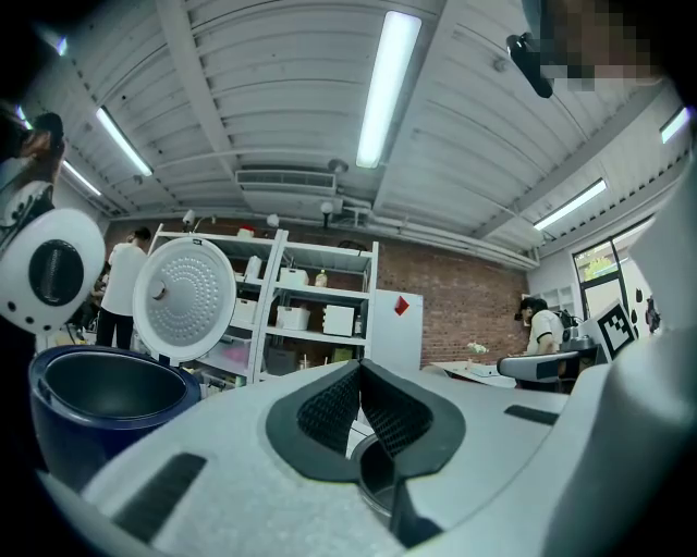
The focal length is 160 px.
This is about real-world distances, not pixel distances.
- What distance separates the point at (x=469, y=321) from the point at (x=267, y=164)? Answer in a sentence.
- The real-world distance between the point at (x=469, y=321) and the point at (x=267, y=164) is approximately 3.61 meters.
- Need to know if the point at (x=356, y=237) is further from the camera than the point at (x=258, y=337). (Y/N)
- Y
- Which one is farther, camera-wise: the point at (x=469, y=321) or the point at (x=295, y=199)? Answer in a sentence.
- Of the point at (x=469, y=321) and the point at (x=295, y=199), the one sitting further away is the point at (x=469, y=321).
